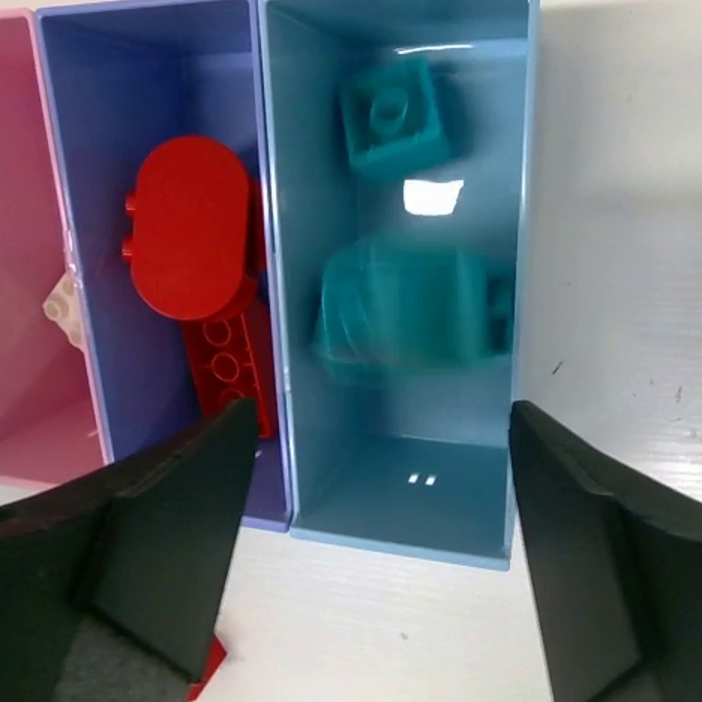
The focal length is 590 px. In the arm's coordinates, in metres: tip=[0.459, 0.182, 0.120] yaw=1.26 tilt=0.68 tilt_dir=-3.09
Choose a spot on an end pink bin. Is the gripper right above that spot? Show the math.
End pink bin: pixel (2, 408)
Going straight down, the gripper lands at: (424, 363)
Gap right in the image ≈ -0.188 m
Gap up in the image ≈ -0.036 m
Image right, in the arm's axes = (cos(yaw), sin(yaw)) = (cos(1.26), sin(1.26)) = (0.306, 0.952)
Image up, in the arm's axes = (-sin(yaw), cos(yaw)) = (-0.952, 0.306)
Move = gap right × image right + gap up × image up = -0.188 × (0.306, 0.952) + (-0.036) × (-0.952, 0.306) = (-0.023, -0.190) m
New position = tip + move = (0.459, 0.182) + (-0.023, -0.190) = (0.436, -0.008) m
Length of the move = √((-0.023)² + (-0.190)²) = 0.191 m
Lined up (within 0.02 m)? 0.191 ≥ 0.02, so no
